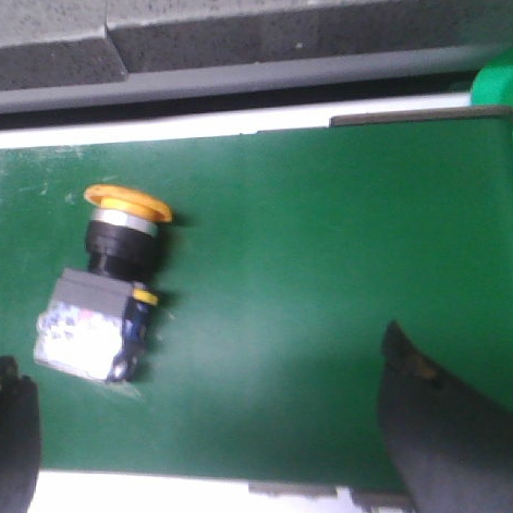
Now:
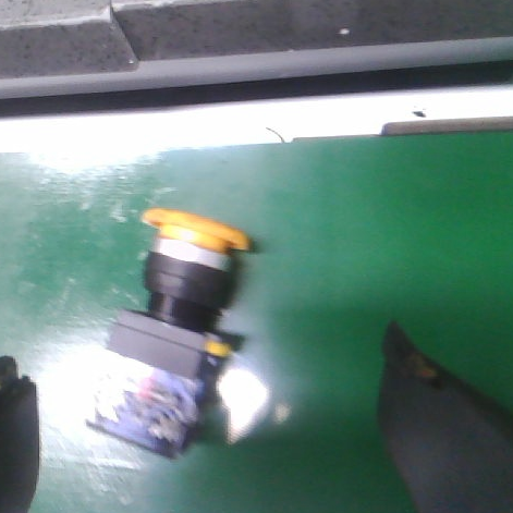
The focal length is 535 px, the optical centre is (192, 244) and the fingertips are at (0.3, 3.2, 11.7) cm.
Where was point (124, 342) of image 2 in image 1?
[67, 293]
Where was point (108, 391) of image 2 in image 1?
[52, 332]
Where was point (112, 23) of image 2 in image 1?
[107, 39]
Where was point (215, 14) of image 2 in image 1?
[191, 31]
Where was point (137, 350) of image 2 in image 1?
[77, 298]
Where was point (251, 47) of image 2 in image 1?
[223, 60]
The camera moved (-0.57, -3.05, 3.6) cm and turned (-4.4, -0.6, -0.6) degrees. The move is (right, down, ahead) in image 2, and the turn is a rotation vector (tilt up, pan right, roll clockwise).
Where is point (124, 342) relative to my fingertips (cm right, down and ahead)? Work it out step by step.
In image 1: (67, 293)
Lens distortion: small
Corrected for the turn = (67, 293) rotated by (4.4, 0.6, 0.6) degrees = (73, 250)
Shift in y = 250 - 342 = -92 px
Pixels from centre = 250 - 244 = 6 px
Depth = (focal length × move down - pixels from centre × move ahead) / shift = (535 × (-3.05) - 6 × 3.6) / (-92) = (-1631.75 - 21.6) / (-92) = -1653.35 / (-92) = 18.0 cm
Right of the camera = (x - centre x) × depth / focal length = (124 - 192) × 18.0 / 535 = -2.3 cm
Down from the camera = (y - centre y) × depth / focal length = (342 - 244) × 18.0 / 535 = 3.3 cm
Offset = (right, down, depth) - fingertips = (-2.3, 3.3, 18.0) - (0.3, 3.2, 11.7) = (-2.6, 0.1, 6.3) cm
Between the fingers? no
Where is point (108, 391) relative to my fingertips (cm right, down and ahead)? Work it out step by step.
In image 1: (52, 332)
Lens distortion: small
Corrected for the turn = (52, 332) rotated by (4.4, 0.6, 0.6) degrees = (59, 289)
Shift in y = 289 - 391 = -102 px
Pixels from centre = 289 - 244 = 45 px
Depth = (focal length × move down - pixels from centre × move ahead) / shift = (535 × (-3.05) - 45 × 3.6) / (-102) = (-1631.75 - 162) / (-102) = -1793.75 / (-102) = 17.6 cm
Right of the camera = (x - centre x) × depth / focal length = (108 - 192) × 17.6 / 535 = -2.8 cm
Down from the camera = (y - centre y) × depth / focal length = (391 - 244) × 17.6 / 535 = 4.8 cm
Offset = (right, down, depth) - fingertips = (-2.8, 4.8, 17.6) - (0.3, 3.2, 11.7) = (-3.1, 1.6, 5.9) cm
Between the fingers? no
